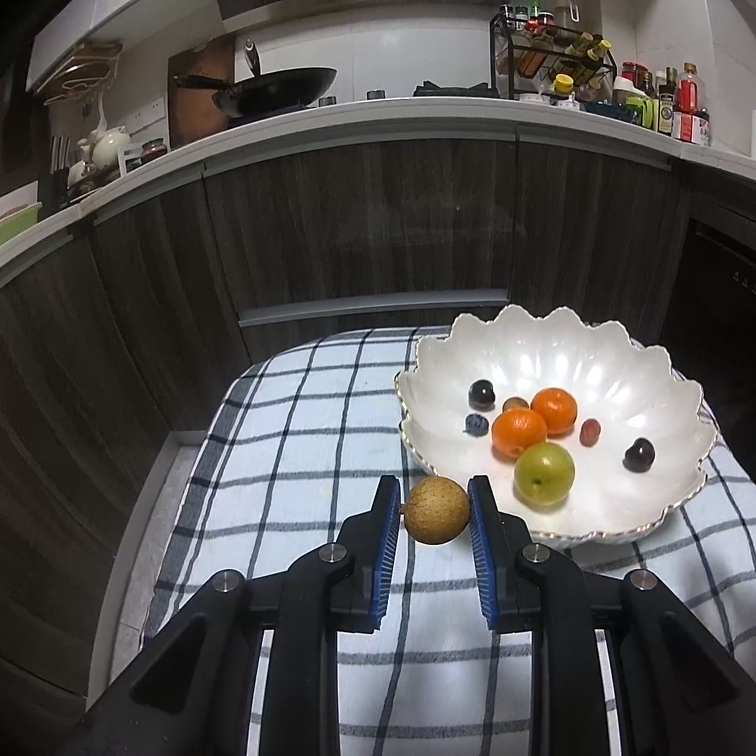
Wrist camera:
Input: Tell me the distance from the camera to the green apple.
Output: The depth is 24.6 centimeters.
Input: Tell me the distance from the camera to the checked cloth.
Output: The depth is 32.8 centimeters.
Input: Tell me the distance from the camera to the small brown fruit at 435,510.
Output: The depth is 11.0 centimeters.
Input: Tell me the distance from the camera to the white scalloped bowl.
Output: The depth is 35.0 centimeters.
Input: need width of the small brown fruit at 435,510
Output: Close to 2.3 centimeters.
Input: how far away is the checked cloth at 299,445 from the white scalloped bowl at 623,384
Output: Roughly 34.2 centimeters in a straight line.
